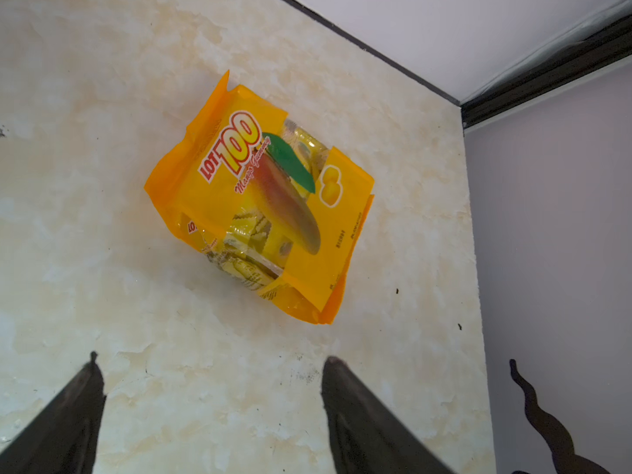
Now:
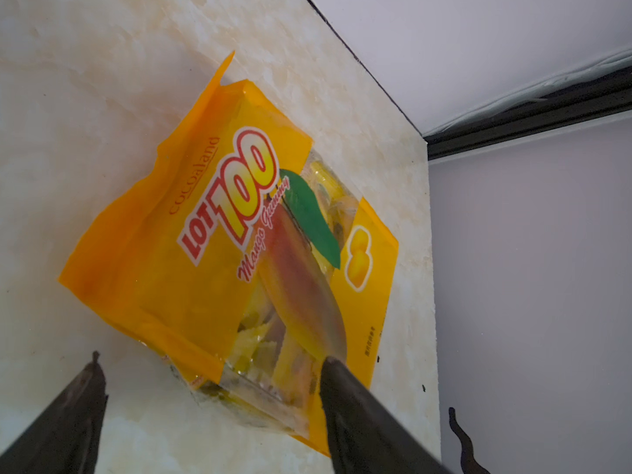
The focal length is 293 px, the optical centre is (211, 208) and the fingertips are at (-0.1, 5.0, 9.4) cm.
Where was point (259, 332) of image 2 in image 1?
[249, 222]
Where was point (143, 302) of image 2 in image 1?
[182, 199]
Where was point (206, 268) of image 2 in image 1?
[214, 185]
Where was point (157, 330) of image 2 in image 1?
[190, 212]
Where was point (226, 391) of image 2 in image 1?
[230, 248]
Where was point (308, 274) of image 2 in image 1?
[288, 195]
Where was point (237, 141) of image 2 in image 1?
[231, 119]
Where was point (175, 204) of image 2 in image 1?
[197, 154]
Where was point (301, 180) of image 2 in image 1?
[280, 139]
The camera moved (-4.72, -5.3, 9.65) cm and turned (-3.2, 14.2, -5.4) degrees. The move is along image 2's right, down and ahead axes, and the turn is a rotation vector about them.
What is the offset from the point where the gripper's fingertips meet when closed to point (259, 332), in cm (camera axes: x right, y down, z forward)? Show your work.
Same point in image 1: (249, 222)
Lens distortion: small
Corrected for the turn = (249, 222) rotated by (3.2, -14.2, 5.4) degrees = (175, 206)
Disparity in y = 206 - 332 = -126 px
Pixels from centre = 206 - 208 = -2 px
Depth = (focal length · move down - pixels from centre · move ahead) / disparity = (293 · (-5.3) - (-2) · 9.65) / (-126) = (-1552.9 - (-19.3)) / (-126) = -1533.6 / (-126) = 12.2 cm
Right of the camera ≈ 2.0 cm
Down from the camera ≈ 4.8 cm
Offset = (right, down, depth) - fingertips = (2.0, 4.8, 12.2) - (-0.1, 5.0, 9.4) = (2.1, -0.2, 2.8) cm
Between the fingers? no
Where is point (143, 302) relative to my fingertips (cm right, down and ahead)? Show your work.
Same point in image 1: (182, 199)
Lens distortion: small
Corrected for the turn = (182, 199) rotated by (3.2, -14.2, 5.4) degrees = (107, 175)
Disparity in y = 175 - 302 = -127 px
Pixels from centre = 175 - 208 = -33 px
Depth = (focal length · move down - pixels from centre · move ahead) / disparity = (293 · (-5.3) - (-33) · 9.65) / (-127) = (-1552.9 - (-318.45)) / (-127) = -1234.45 / (-127) = 9.7 cm
Right of the camera ≈ -2.2 cm
Down from the camera ≈ 2.9 cm
Offset = (right, down, depth) - fingertips = (-2.2, 2.9, 9.7) - (-0.1, 5.0, 9.4) = (-2.1, -2.1, 0.3) cm
Between the fingers? maybe
